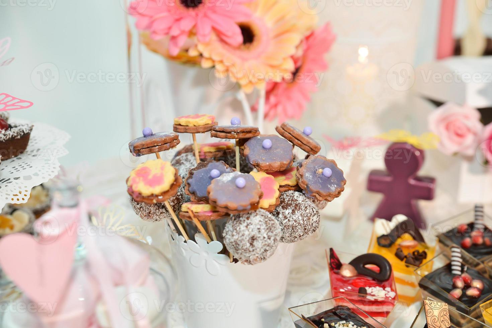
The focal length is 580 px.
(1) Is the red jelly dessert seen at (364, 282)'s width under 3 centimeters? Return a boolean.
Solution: False
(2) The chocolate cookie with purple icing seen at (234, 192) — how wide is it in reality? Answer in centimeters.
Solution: I'd estimate 3.4 centimeters.
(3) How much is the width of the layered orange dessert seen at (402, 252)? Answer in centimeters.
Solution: My estimate is 5.9 centimeters.
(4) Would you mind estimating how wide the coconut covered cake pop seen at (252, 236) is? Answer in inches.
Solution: Close to 1.4 inches.
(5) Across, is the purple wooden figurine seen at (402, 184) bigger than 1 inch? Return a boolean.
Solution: True
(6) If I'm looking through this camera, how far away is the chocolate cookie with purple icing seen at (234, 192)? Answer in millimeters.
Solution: Depth: 361 millimeters.
